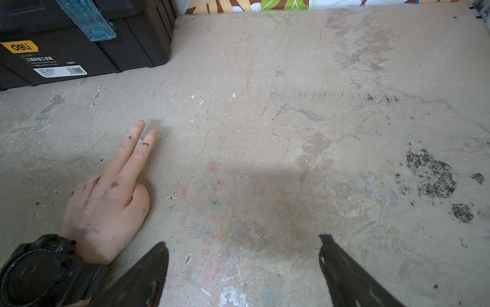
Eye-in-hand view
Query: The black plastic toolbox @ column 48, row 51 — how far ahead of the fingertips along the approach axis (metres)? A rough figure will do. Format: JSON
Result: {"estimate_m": 0.27}
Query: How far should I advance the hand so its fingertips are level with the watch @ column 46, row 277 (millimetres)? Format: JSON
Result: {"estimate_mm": 17}
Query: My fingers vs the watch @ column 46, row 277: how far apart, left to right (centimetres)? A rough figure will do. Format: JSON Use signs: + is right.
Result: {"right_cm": -16}
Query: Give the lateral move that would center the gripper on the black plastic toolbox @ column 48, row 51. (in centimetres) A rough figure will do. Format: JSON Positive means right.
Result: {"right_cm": -33}
